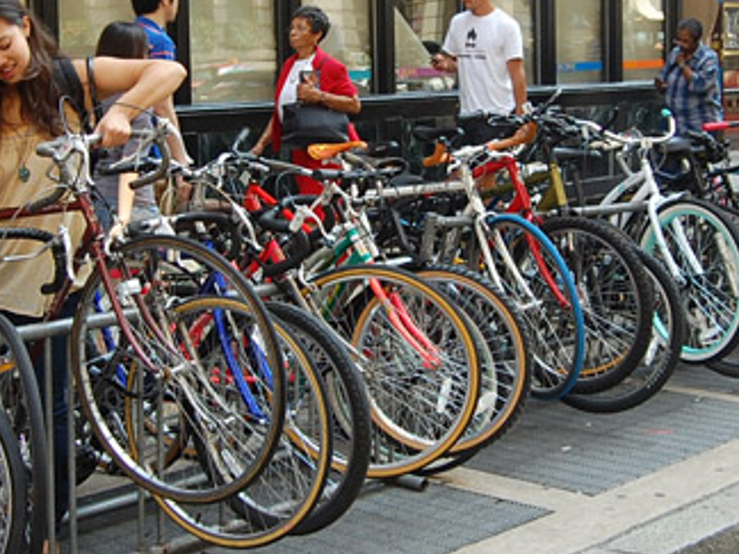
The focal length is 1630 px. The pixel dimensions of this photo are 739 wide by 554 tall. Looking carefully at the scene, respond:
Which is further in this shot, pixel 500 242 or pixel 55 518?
pixel 500 242

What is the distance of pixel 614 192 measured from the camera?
25.4 feet

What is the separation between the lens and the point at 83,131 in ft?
17.6

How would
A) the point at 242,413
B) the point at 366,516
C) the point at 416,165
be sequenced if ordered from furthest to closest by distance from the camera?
the point at 416,165 > the point at 366,516 > the point at 242,413

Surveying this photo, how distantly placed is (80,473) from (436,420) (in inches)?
50.2

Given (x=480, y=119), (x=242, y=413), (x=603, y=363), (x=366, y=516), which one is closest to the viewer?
(x=242, y=413)

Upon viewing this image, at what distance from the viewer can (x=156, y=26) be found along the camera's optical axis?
737 centimetres

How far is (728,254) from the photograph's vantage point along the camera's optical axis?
7536 mm

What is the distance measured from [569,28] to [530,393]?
8482mm

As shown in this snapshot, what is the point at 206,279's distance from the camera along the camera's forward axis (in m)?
5.05

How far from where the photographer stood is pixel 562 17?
1479 cm

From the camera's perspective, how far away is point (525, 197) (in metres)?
7.04

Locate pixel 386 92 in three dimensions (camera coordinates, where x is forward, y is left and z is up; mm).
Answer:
(13048, -138, 1488)

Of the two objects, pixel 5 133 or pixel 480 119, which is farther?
pixel 480 119

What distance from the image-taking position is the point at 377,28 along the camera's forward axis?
12893 millimetres

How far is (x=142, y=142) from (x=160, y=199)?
757 millimetres

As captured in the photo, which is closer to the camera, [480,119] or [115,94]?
[115,94]

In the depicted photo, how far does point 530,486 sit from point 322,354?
1626 mm

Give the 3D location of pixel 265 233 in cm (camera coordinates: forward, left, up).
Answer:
(613, 39, 16)

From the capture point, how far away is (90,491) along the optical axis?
592 cm

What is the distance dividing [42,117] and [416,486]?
2.00 metres

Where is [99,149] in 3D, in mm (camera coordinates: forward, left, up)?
(5193, 866, 410)

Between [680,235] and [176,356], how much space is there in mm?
3316
